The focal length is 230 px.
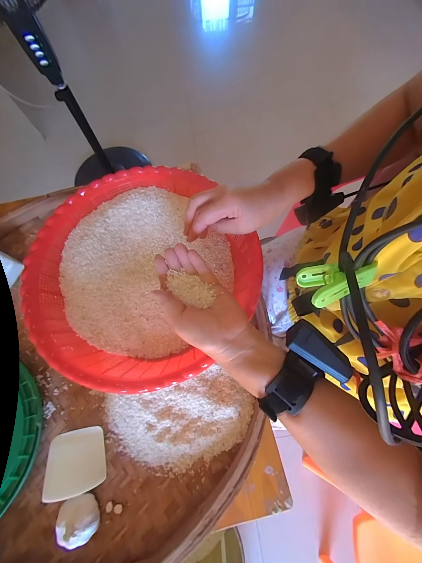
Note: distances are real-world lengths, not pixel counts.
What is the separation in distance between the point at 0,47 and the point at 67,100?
0.761ft

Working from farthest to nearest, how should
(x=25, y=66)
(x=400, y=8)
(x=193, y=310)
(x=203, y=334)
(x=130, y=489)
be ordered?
(x=25, y=66)
(x=400, y=8)
(x=130, y=489)
(x=193, y=310)
(x=203, y=334)

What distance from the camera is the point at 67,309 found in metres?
0.383

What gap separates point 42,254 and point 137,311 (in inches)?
7.00

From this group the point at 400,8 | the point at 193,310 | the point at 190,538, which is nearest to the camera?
the point at 193,310

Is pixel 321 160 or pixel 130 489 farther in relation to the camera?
pixel 130 489

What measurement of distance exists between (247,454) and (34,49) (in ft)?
3.838

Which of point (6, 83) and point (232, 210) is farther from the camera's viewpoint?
point (6, 83)

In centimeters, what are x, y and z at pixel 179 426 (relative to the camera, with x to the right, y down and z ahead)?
(-5.3, 23.8, 37.7)

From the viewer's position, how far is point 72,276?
0.385 metres

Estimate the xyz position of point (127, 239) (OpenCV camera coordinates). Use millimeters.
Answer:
(-154, -78, 421)

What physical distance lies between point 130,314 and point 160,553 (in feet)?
1.126

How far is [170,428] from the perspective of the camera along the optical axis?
1.239ft

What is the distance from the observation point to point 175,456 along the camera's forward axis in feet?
1.222

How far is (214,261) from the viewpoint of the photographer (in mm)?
413

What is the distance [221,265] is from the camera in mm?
418

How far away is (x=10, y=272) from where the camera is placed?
44.7cm

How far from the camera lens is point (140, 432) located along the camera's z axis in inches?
14.77

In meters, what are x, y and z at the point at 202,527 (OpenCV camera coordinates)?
(-0.012, 0.341, 0.317)

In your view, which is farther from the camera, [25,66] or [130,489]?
[25,66]

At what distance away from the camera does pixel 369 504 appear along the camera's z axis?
19.9 centimetres

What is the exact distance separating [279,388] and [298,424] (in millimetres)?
38

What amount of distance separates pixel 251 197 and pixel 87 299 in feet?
1.007
